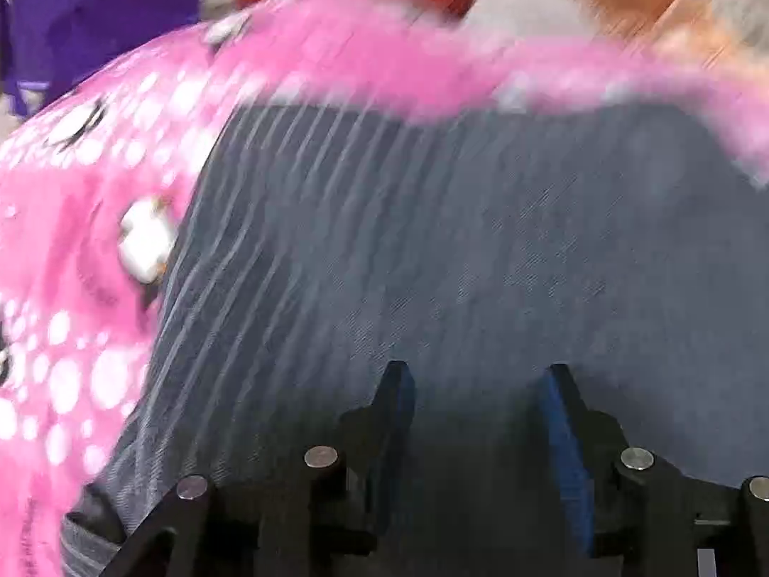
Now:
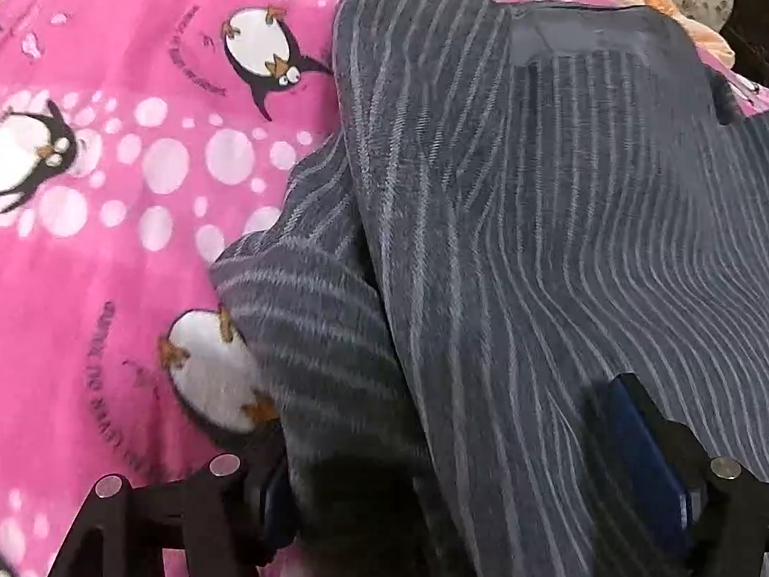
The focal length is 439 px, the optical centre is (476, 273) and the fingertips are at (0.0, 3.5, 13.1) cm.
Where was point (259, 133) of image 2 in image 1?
[133, 353]
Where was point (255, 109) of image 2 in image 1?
[135, 324]
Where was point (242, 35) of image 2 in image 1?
[134, 232]
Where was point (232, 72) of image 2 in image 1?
[122, 279]
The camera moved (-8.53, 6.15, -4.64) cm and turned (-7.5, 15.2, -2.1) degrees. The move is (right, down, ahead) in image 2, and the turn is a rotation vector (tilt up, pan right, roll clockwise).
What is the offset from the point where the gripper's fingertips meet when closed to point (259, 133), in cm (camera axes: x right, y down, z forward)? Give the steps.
Same point in image 1: (133, 353)
Lens distortion: too large to triangulate
Depth by eye ≈ 14.0 cm
Right of the camera ≈ -7.9 cm
Down from the camera ≈ -5.1 cm
From the fingertips = (right, down, depth) - fingertips = (-7.9, -5.1, 14.0) - (0.0, 3.5, 13.1) = (-7.9, -8.6, 0.9) cm
Would the fingertips close on that exact spot? no
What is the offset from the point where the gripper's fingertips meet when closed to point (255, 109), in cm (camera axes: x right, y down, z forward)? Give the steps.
Same point in image 1: (135, 324)
Lens distortion: too large to triangulate
Depth by eye ≈ 14.4 cm
Right of the camera ≈ -8.5 cm
Down from the camera ≈ -6.3 cm
From the fingertips = (right, down, depth) - fingertips = (-8.5, -6.3, 14.4) - (0.0, 3.5, 13.1) = (-8.5, -9.8, 1.3) cm
Would the fingertips close on that exact spot? no
